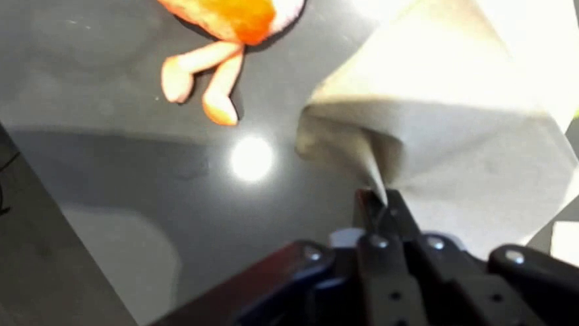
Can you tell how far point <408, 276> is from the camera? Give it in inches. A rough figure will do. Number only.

4

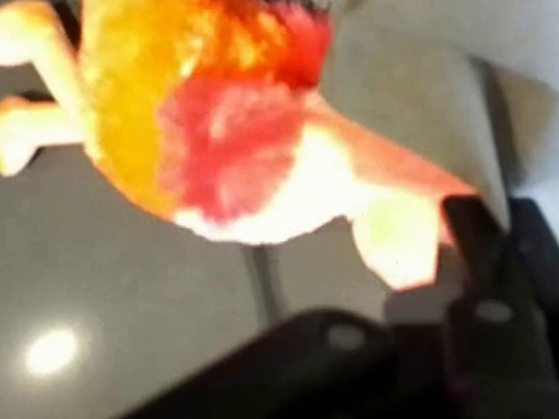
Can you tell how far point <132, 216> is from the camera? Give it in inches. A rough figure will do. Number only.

17

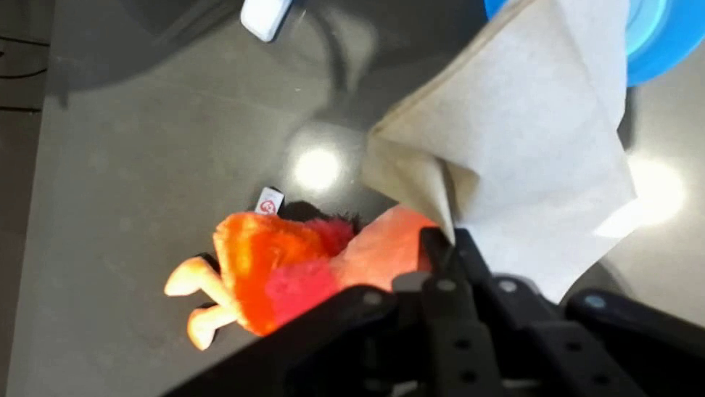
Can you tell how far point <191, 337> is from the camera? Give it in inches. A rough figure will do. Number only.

16

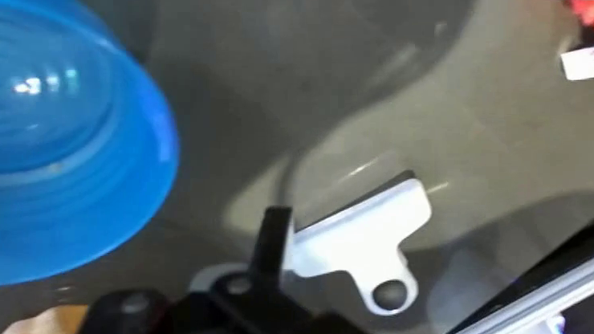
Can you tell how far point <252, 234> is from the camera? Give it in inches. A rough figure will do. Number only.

13

